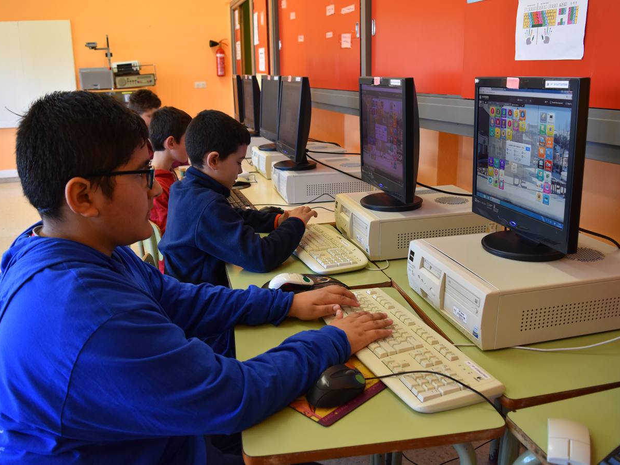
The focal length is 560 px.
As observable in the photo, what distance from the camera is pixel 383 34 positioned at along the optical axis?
8.79 ft

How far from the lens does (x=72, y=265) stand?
0.89m

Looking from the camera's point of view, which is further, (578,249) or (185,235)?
(185,235)

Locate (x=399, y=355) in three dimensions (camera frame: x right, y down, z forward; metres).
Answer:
(0.18, 0.25, 1.13)

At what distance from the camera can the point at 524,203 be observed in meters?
1.31

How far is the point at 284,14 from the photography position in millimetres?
4528

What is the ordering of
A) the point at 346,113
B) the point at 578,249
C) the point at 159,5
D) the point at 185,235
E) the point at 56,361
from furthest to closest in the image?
the point at 159,5 → the point at 346,113 → the point at 185,235 → the point at 578,249 → the point at 56,361

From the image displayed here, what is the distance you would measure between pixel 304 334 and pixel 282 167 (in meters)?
1.65

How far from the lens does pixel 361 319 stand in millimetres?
1225

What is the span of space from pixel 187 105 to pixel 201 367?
7409mm

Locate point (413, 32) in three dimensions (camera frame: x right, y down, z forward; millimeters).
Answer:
(441, -857, 2394)

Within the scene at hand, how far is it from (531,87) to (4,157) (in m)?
7.67

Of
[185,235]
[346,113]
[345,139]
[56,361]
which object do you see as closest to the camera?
[56,361]

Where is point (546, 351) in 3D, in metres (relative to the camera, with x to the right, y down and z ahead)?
(0.49, 0.25, 1.17)

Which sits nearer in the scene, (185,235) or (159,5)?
(185,235)

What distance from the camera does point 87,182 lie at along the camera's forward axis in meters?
0.93

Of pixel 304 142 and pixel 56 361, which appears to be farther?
pixel 304 142

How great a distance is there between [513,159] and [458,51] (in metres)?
0.92

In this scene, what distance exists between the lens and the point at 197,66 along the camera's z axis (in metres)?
7.80

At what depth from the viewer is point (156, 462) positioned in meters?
0.98

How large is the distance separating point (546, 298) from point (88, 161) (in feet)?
3.03

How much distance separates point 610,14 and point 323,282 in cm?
96

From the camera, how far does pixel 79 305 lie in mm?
840
